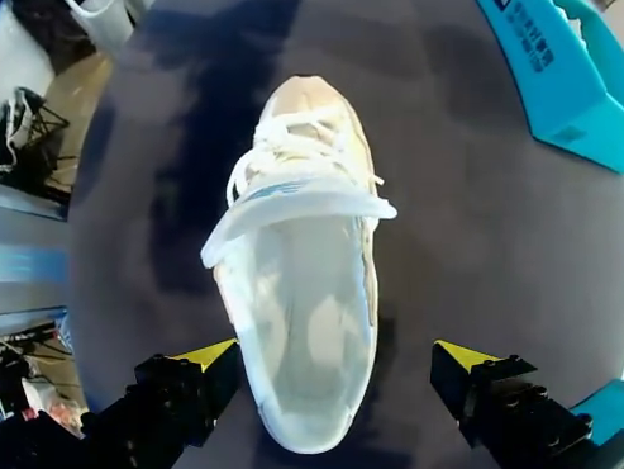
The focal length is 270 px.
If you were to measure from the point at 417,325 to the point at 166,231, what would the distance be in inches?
10.63

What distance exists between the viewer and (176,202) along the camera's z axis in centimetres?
25.5

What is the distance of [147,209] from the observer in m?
0.26

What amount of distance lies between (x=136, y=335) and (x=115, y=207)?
0.496ft

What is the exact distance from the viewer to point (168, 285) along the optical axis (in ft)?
0.80

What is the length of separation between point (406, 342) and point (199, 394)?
210 millimetres

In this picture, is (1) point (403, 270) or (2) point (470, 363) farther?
(1) point (403, 270)

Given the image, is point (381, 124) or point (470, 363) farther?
point (381, 124)

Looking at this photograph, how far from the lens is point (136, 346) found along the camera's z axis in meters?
0.24

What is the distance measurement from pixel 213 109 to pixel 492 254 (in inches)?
13.61

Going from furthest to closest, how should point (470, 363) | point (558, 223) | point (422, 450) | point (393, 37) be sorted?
point (393, 37)
point (558, 223)
point (422, 450)
point (470, 363)

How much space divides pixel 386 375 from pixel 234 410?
0.16 m

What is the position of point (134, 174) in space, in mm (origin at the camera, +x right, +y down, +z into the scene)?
(-213, -74, 262)

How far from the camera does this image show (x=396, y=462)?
0.21 m

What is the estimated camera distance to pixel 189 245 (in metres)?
0.25

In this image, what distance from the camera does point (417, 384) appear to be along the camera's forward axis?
0.726ft

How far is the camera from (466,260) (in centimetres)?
23.4

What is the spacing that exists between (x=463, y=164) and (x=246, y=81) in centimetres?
26.2

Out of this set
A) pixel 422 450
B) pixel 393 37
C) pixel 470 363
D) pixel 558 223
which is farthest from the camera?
pixel 393 37

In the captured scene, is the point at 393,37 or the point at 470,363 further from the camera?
the point at 393,37

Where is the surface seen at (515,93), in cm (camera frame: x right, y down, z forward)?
(27.9, -20.7, 25.4)

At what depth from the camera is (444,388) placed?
8.2 centimetres

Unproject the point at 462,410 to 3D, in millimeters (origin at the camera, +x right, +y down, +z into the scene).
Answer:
(48, 57, 63)
